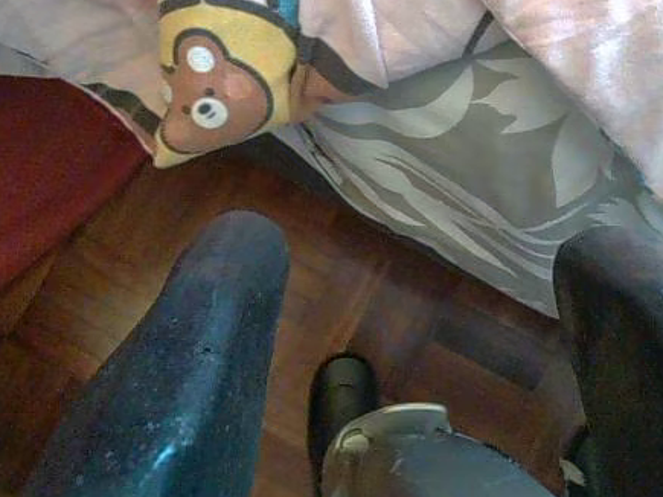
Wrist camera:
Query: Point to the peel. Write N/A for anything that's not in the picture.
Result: N/A
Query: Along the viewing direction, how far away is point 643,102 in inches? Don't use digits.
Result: Eight inches
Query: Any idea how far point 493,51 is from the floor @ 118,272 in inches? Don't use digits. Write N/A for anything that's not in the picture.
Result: Twenty inches
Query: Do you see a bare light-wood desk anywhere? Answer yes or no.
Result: No
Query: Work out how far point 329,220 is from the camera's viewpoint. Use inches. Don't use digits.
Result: Twenty-six inches
